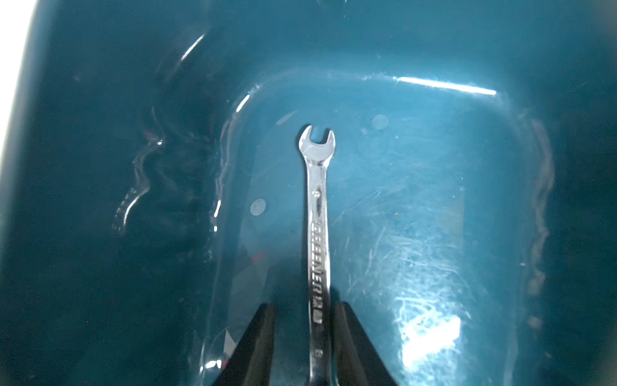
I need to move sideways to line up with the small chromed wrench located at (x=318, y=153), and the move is 0.6 cm right.
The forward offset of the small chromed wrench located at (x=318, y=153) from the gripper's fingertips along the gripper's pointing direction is 3.1 cm.
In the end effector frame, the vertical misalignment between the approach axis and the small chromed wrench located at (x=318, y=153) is 5.8 cm up.
